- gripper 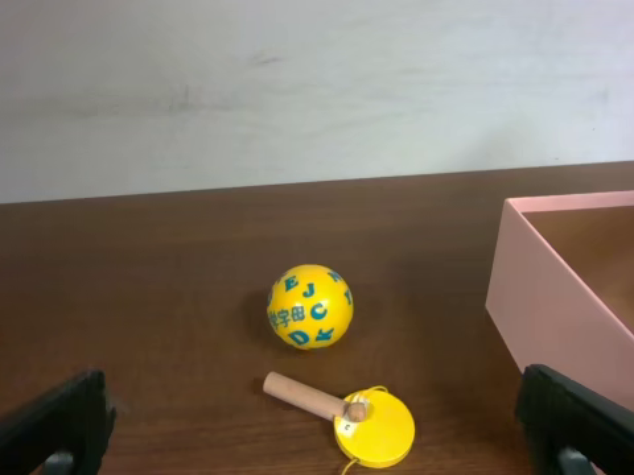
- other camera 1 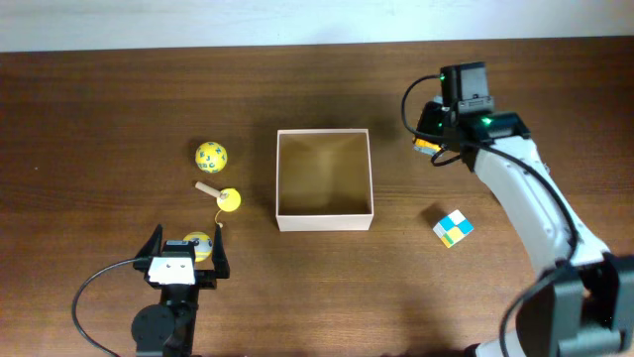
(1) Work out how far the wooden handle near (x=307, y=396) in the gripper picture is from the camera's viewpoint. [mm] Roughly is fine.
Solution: 281 mm
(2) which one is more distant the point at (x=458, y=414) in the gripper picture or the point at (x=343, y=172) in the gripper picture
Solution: The point at (x=343, y=172) in the gripper picture
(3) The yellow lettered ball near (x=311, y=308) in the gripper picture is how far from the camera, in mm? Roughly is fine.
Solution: 318 mm
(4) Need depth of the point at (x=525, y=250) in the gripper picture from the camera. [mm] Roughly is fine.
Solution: 291 mm
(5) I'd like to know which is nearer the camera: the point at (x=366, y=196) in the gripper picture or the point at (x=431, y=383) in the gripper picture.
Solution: The point at (x=431, y=383) in the gripper picture
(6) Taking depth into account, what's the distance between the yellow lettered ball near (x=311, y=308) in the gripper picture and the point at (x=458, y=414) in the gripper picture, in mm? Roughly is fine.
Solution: 123 mm
